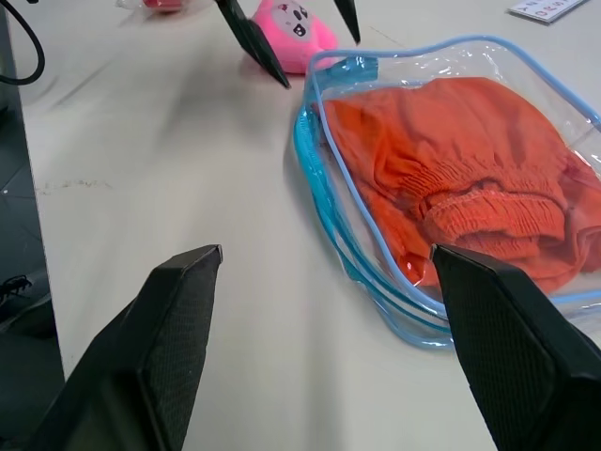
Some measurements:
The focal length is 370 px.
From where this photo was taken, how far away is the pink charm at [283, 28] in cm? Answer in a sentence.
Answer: The picture puts the pink charm at [283, 28] at a depth of 33.4 centimeters.
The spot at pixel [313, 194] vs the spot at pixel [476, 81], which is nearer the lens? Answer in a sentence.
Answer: Of the spot at pixel [476, 81] and the spot at pixel [313, 194], the one nearer the lens is the spot at pixel [313, 194].
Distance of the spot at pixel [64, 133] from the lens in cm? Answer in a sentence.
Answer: Along the camera's viewing axis, the spot at pixel [64, 133] is 31.0 centimeters out.
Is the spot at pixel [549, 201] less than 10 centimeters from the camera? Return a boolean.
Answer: False
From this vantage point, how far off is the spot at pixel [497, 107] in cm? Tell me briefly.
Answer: The depth of the spot at pixel [497, 107] is 28.7 centimeters.
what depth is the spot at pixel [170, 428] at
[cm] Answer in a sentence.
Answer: As far as I can tell, the spot at pixel [170, 428] is 6.3 centimeters from the camera.
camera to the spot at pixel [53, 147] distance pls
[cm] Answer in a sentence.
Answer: The scene depth at the spot at pixel [53, 147] is 29.8 centimeters.
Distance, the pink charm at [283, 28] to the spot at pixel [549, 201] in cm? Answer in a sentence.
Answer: The straight-line distance between the pink charm at [283, 28] and the spot at pixel [549, 201] is 25.7 centimeters.
